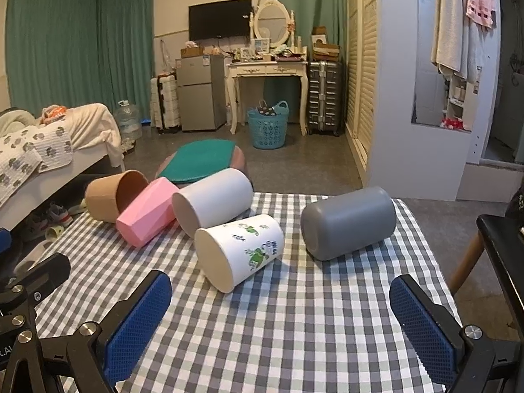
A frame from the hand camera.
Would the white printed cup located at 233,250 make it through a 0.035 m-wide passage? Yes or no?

No

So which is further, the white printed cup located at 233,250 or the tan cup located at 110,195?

The tan cup, I'd say.

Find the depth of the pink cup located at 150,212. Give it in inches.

Maybe 12.6 in.

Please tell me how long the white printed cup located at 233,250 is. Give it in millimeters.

Probably 98 mm.

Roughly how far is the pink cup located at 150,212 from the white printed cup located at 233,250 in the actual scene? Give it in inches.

It's about 6.2 in.

